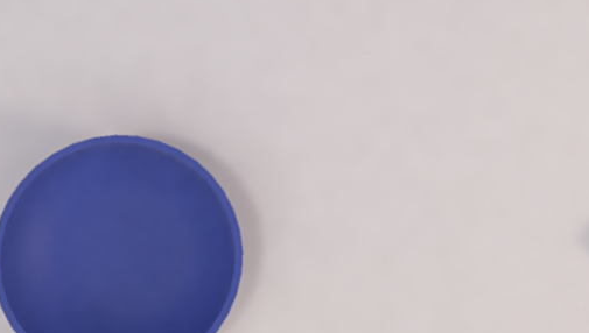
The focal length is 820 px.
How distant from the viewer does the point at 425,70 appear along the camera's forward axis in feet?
1.172

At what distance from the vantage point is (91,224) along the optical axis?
340mm

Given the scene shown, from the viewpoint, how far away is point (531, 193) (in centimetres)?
36.3

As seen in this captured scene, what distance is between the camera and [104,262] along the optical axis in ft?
1.117

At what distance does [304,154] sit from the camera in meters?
0.352

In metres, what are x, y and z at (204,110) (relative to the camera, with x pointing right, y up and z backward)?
(-0.038, 0.024, -0.348)

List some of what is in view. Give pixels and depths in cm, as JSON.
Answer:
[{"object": "bowl", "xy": [117, 259], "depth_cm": 34.1}]

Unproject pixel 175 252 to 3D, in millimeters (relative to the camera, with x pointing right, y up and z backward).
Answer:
(-49, -36, -343)

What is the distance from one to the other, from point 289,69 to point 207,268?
9.1cm

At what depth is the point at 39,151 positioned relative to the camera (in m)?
0.341

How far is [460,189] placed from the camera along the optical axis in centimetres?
35.9

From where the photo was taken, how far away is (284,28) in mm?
351
